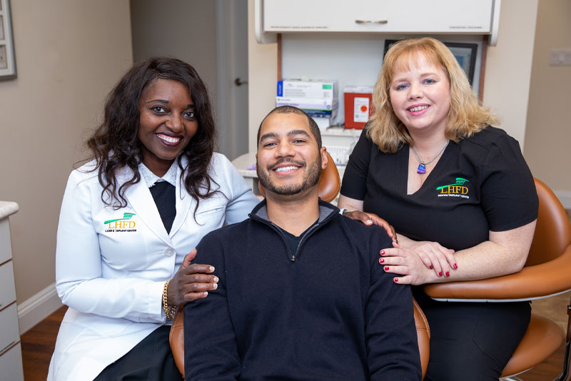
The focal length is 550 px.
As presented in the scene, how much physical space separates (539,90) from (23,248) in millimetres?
4024

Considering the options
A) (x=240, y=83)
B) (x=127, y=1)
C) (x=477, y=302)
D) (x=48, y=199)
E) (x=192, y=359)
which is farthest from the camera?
(x=240, y=83)

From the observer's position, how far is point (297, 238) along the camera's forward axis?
60.0 inches

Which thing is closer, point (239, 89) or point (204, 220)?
point (204, 220)

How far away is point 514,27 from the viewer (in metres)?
2.80

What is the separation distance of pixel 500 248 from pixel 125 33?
9.27 feet

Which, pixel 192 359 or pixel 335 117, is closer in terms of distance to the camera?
pixel 192 359

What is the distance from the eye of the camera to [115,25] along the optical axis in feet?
11.1

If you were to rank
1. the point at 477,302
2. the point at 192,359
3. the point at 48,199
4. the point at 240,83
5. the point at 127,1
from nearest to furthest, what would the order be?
the point at 192,359, the point at 477,302, the point at 48,199, the point at 127,1, the point at 240,83

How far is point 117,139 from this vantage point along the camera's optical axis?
1618 millimetres

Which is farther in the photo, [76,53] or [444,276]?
[76,53]

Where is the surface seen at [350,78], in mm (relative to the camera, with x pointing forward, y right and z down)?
(3150, 375, -646)

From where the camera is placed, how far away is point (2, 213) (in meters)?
1.79

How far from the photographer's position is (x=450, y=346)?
1533mm

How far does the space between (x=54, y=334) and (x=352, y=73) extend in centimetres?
212

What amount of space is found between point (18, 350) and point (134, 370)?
2.40 ft

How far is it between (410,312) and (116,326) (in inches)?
32.3

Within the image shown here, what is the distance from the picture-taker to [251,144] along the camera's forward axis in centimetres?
328

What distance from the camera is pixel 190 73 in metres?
1.66

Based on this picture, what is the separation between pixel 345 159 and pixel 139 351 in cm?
157

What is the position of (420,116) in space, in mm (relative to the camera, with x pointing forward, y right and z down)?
(1652, 407, -223)

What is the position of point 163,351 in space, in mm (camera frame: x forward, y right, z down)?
(1525, -338, 448)

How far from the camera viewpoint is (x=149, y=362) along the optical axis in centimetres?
148
